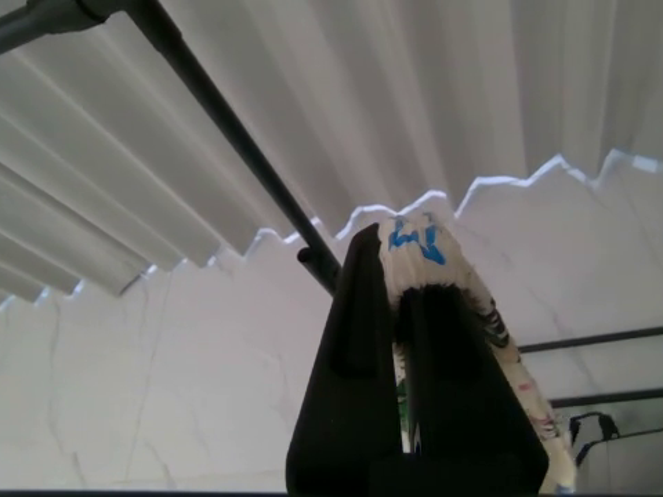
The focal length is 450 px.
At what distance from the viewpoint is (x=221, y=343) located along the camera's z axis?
1504 mm

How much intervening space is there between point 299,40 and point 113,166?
0.67m

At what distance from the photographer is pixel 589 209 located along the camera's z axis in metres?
1.26

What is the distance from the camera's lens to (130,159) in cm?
126.5

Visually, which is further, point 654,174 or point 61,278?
point 61,278

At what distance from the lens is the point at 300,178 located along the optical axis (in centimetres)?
137.1

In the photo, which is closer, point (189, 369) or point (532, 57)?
point (532, 57)

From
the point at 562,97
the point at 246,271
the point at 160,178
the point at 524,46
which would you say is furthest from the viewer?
the point at 246,271

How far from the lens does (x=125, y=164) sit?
1317mm

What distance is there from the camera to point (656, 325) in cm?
104.4

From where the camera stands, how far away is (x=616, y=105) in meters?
1.11

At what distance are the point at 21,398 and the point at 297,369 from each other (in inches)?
44.75

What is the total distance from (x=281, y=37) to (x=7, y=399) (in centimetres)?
169.1

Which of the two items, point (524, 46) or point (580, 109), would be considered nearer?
point (524, 46)

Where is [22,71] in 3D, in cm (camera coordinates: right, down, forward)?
(-70.2, -40.5, 104.2)

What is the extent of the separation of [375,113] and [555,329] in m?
0.74

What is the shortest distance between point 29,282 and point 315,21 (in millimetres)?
1647

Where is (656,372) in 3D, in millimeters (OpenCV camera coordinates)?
(756, 288, 997)

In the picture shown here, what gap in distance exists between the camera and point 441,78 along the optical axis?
1088mm

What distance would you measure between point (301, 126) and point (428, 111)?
0.34 meters

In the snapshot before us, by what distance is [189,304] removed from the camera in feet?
5.36

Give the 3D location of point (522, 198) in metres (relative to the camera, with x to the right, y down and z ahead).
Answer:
(0.592, -0.155, 1.356)

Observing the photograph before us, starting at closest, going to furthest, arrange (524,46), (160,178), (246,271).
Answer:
(524,46), (160,178), (246,271)
